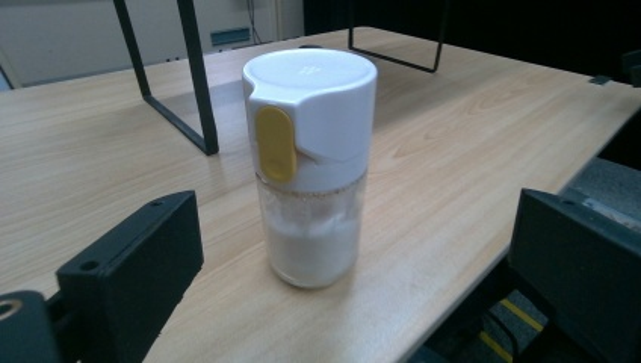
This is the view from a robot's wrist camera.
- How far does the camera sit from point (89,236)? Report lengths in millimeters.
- About 288mm
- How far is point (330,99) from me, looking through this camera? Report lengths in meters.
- About 0.166m
